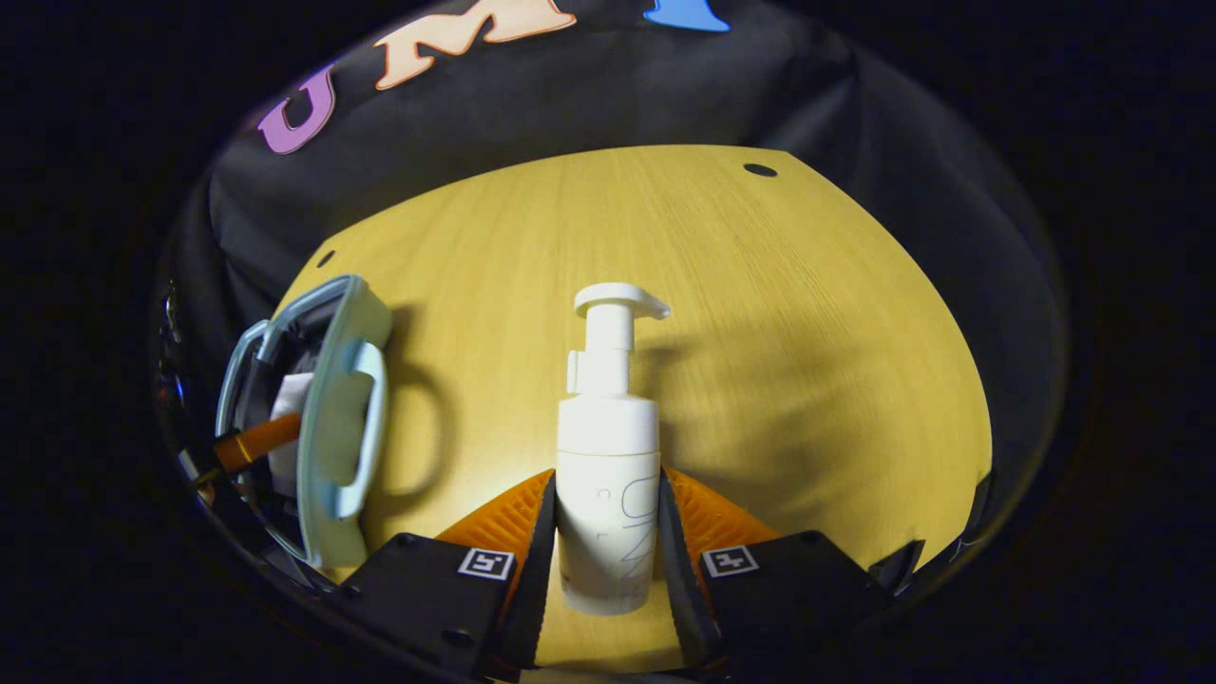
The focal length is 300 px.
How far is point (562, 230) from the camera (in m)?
0.305
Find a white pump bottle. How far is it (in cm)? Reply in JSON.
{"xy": [608, 475], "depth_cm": 10.9}
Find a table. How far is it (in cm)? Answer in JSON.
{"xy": [779, 323], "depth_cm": 21.6}
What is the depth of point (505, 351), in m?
0.230
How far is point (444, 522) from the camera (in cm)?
16.1
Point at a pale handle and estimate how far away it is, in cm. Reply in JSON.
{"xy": [375, 420], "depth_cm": 14.3}
